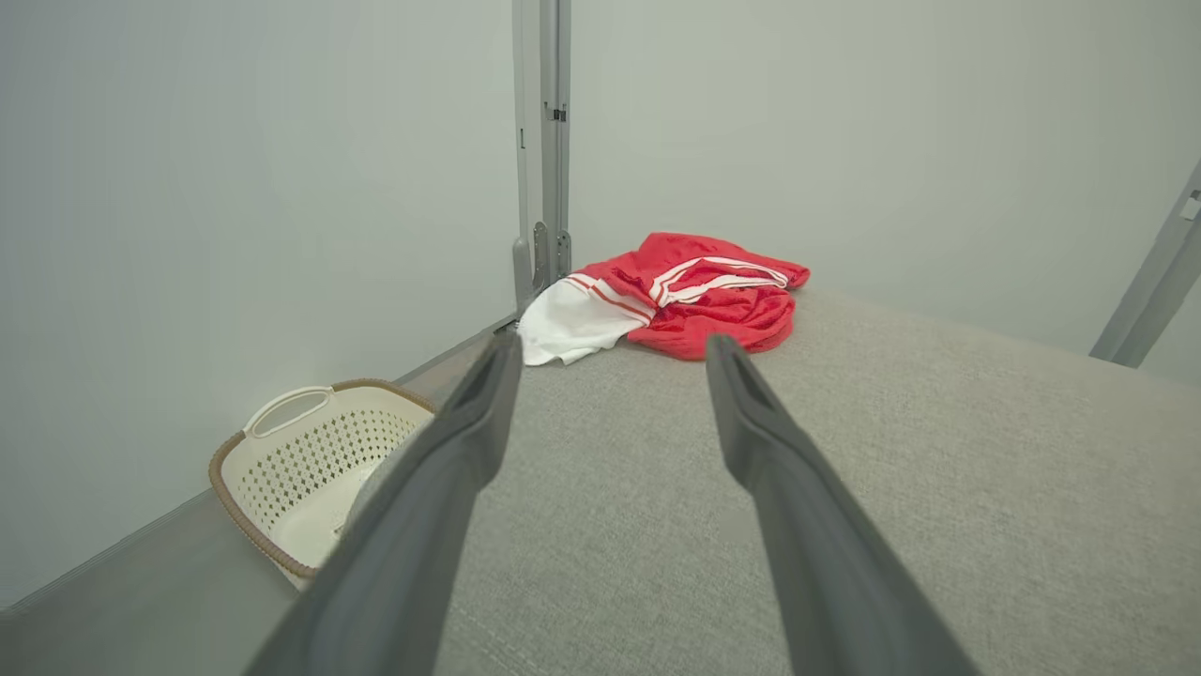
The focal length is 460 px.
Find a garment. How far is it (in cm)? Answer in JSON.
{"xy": [686, 289], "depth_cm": 44.3}
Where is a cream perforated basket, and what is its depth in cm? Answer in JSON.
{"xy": [289, 470], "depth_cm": 62.8}
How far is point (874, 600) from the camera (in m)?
0.053
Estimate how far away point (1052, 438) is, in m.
0.299
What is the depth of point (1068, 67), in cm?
56.0
